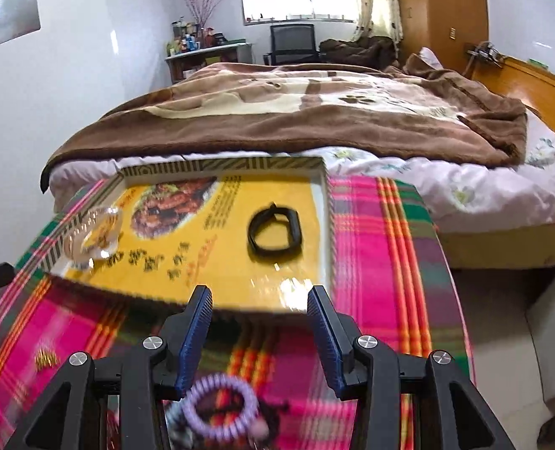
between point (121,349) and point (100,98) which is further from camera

Ranking point (121,349) and point (100,98) by depth, the farther comes out as point (100,98).

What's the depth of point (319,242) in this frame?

The camera sees point (319,242) at a depth of 26 cm.

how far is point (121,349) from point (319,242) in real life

Between point (319,242) and point (121,349), the distance is 22 cm.

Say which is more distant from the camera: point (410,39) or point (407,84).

In terms of distance to the camera, between point (410,39) and point (407,84) the larger belongs to point (410,39).

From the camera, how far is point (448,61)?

The range from the camera to point (448,61) is 128 cm.

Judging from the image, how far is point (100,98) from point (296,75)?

The Euclidean distance from point (100,98) to point (296,75) measures 130 cm.

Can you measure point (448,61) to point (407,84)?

The actual distance between point (448,61) and point (407,84) is close to 59 cm.

